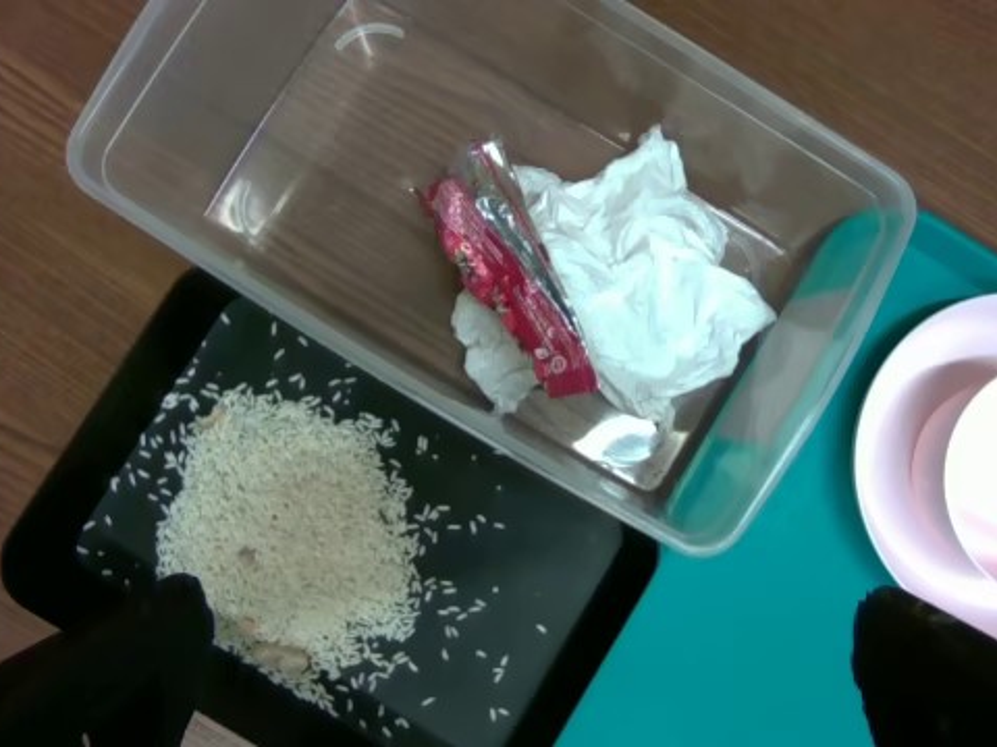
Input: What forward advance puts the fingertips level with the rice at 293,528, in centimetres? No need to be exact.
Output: The rice at 293,528 is 21 centimetres ahead.
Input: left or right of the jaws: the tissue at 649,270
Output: My answer: right.
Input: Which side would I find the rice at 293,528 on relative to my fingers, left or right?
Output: From what I can see, left.
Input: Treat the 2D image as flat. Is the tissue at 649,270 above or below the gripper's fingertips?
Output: In the 2D image, the tissue at 649,270 is above the gripper's fingertips.
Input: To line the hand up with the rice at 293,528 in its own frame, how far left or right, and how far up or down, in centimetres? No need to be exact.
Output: The in-plane displacement from the gripper axis to the rice at 293,528 amounts to 13 centimetres to the left and 15 centimetres down.
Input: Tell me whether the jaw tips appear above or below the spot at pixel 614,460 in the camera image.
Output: In the camera image, the jaw tips are below the spot at pixel 614,460.
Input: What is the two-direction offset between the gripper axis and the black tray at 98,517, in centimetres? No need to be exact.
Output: It's 23 centimetres to the left and 15 centimetres down in the gripper's frame.
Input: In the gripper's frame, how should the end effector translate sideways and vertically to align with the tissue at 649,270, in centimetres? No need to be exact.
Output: The in-plane displacement from the gripper axis to the tissue at 649,270 amounts to 6 centimetres to the right and 3 centimetres down.
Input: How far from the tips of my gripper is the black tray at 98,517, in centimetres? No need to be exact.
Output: Distance is 34 centimetres.
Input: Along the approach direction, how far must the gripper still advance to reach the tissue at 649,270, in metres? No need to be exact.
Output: Around 0.26 metres to go.
